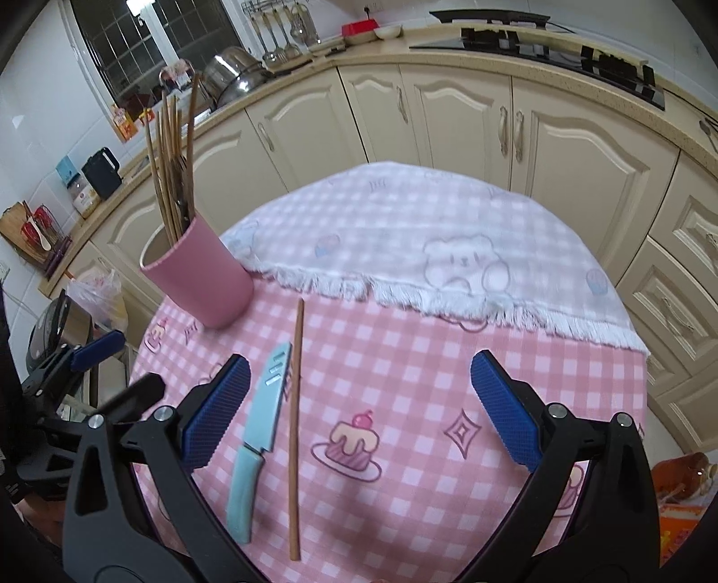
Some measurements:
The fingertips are 0.079 m off the work surface.
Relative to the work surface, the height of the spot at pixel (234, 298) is 0.020 m.
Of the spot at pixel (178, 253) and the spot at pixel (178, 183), the spot at pixel (178, 183) is higher.
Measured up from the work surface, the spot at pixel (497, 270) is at 0.000 m.
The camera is 0.199 m above the work surface.
